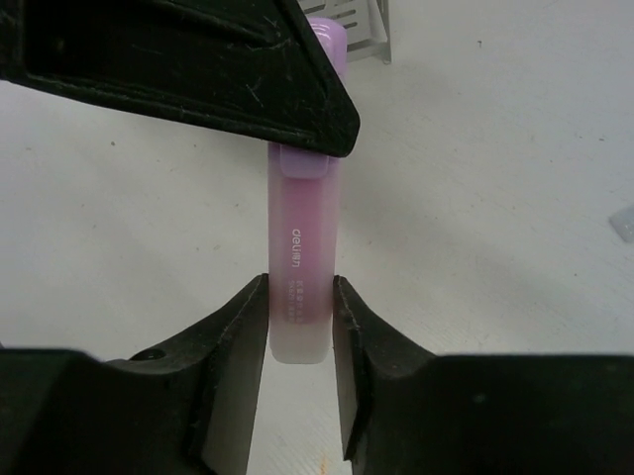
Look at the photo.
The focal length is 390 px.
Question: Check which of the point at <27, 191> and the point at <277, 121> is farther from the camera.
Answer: point at <27, 191>

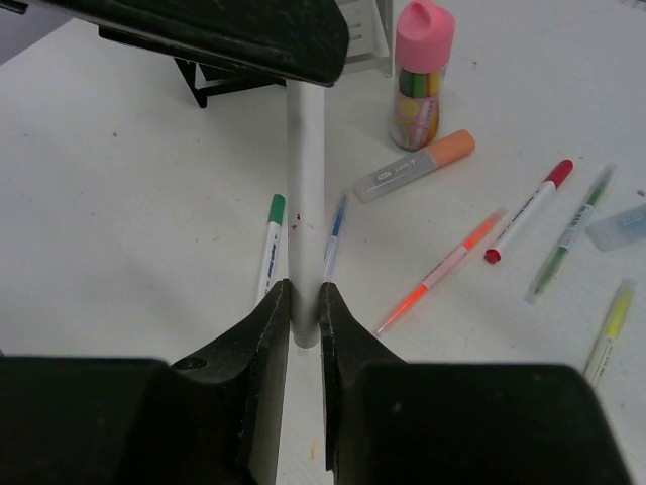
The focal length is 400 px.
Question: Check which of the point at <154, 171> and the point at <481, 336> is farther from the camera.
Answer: point at <154, 171>

